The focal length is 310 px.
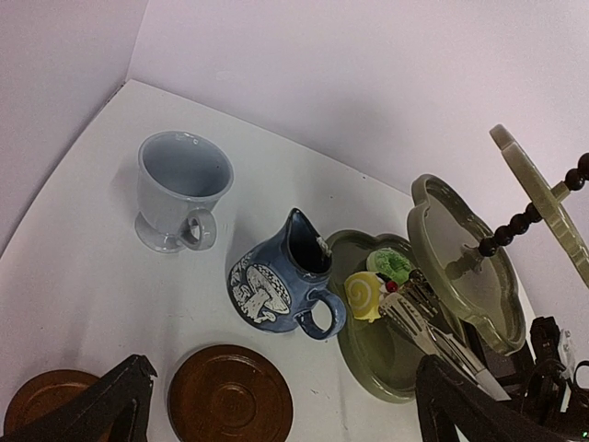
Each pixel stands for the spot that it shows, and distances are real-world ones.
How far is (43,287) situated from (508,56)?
0.76m

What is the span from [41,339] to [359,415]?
31.0cm

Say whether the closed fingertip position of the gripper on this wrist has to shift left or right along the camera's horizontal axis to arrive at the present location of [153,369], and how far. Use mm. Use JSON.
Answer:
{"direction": "left", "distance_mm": 109}

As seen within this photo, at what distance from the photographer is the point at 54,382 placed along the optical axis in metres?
0.17

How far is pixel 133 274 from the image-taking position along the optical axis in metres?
0.27

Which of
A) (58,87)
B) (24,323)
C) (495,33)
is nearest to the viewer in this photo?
(24,323)

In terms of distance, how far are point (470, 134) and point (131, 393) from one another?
69.2 centimetres

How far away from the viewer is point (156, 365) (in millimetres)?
227

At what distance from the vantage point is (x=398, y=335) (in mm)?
374

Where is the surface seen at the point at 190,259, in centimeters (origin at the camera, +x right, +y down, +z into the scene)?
(-9.9, 4.5, 31.3)

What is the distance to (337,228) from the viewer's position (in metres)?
0.47

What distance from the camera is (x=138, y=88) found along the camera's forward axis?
45.6cm

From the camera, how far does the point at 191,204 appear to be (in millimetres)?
240

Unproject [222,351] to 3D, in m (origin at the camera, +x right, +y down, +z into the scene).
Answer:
(-0.056, 0.119, 0.254)

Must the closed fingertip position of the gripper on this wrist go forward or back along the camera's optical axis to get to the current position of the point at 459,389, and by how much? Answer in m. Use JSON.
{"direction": "back", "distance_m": 0.026}

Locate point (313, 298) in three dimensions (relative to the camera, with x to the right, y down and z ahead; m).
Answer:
(0.025, 0.074, 0.272)

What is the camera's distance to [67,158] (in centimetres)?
30.5

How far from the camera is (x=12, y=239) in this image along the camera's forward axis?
0.22 metres

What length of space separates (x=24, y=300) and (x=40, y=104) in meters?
0.17

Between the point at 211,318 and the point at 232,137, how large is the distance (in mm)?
306

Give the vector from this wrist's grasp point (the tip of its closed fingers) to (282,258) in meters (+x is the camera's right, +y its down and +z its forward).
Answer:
(-0.002, -0.016, 0.174)

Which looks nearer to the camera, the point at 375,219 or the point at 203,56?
the point at 203,56

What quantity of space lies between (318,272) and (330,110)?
0.36 meters

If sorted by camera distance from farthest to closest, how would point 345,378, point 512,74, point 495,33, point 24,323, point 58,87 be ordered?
point 512,74 > point 495,33 > point 345,378 > point 58,87 > point 24,323

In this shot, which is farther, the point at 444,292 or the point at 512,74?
the point at 512,74

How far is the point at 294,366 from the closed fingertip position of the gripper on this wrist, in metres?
0.22

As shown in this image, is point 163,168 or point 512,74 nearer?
point 163,168
